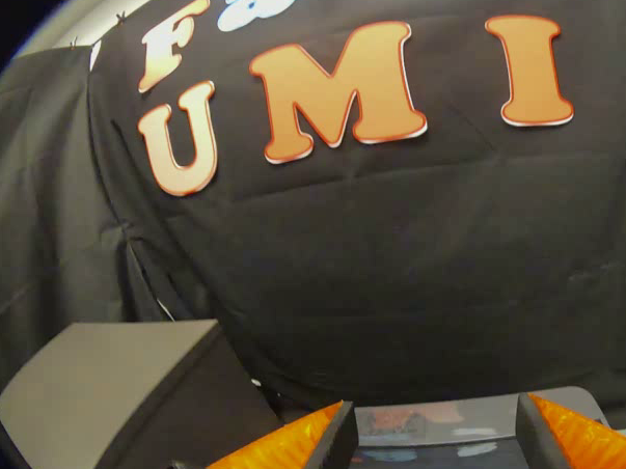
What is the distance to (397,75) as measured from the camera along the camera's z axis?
607mm

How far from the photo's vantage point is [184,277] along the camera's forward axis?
3.484 feet

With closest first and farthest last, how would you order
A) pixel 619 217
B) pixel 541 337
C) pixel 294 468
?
pixel 294 468 < pixel 619 217 < pixel 541 337

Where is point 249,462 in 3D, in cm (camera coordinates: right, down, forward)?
(-3.2, 8.6, 9.0)

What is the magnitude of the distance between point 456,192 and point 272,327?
67.6cm

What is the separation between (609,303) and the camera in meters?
0.560

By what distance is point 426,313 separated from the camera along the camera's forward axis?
2.493 feet

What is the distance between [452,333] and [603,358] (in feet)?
1.562

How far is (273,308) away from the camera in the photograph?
937 mm

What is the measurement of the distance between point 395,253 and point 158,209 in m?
0.760

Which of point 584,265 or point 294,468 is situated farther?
point 584,265

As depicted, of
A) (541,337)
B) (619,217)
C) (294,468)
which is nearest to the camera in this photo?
(294,468)

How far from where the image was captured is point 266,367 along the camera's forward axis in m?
1.065

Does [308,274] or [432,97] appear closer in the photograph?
[432,97]

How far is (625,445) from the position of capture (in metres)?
0.050

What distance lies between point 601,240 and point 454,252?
35.2 centimetres

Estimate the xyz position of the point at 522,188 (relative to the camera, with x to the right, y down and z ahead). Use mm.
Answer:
(416, -120, 580)

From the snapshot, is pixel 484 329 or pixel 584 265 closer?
pixel 584 265

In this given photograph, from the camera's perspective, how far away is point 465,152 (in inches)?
23.89

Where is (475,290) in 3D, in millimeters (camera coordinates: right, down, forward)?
(369, 146, 690)

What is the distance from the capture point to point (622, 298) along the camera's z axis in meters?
0.541

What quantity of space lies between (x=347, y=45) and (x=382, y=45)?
0.079 metres

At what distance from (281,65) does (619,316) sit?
43.92 inches
